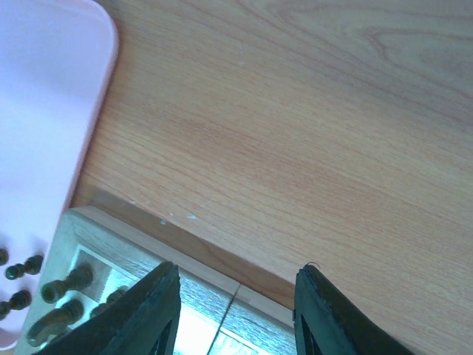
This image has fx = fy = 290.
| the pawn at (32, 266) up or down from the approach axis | down |
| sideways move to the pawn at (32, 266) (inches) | left: 6.9 |
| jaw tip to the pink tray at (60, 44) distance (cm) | 25.3 |
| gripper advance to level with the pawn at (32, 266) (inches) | 4.3 |
